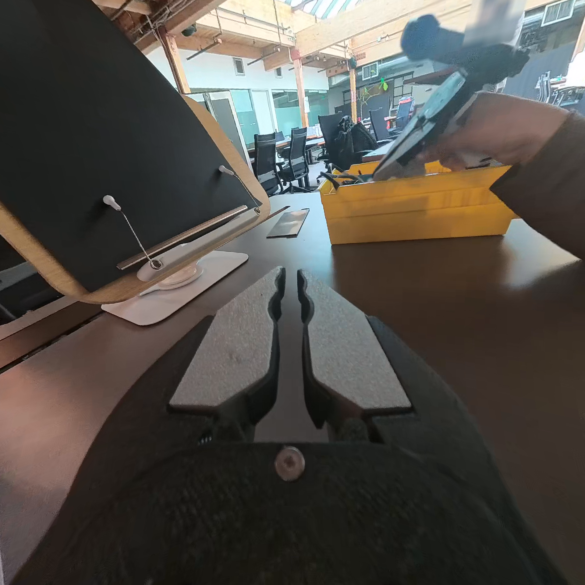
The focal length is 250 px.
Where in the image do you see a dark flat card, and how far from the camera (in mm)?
[288,223], 616 mm

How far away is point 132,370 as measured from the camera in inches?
10.65

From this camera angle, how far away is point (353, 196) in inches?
15.28

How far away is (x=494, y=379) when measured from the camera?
0.188 meters

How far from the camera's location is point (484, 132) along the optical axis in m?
0.281

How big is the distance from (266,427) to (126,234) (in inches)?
9.85

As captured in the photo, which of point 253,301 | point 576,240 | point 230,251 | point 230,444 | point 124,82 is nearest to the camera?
point 230,444

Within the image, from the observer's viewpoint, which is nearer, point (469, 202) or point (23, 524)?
point (23, 524)

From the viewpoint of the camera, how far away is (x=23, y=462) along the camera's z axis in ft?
0.662

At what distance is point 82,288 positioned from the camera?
0.773ft

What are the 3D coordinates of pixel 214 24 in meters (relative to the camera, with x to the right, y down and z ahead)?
(-1.564, -5.389, 4.931)

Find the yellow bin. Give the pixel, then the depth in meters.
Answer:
[411, 218], 0.387 meters

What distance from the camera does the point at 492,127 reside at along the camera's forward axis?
27.5 centimetres

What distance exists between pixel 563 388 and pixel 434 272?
6.86 inches

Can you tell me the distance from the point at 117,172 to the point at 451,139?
0.405 meters

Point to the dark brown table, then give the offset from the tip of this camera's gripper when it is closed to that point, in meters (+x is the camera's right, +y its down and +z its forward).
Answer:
(443, 348), offset (0.136, 0.065, 0.068)

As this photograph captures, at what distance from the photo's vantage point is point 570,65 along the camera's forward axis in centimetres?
430.3

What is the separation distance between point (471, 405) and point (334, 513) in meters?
0.184

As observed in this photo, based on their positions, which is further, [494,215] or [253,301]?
[494,215]

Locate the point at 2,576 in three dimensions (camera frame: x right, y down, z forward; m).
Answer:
(-0.169, 0.166, 0.143)
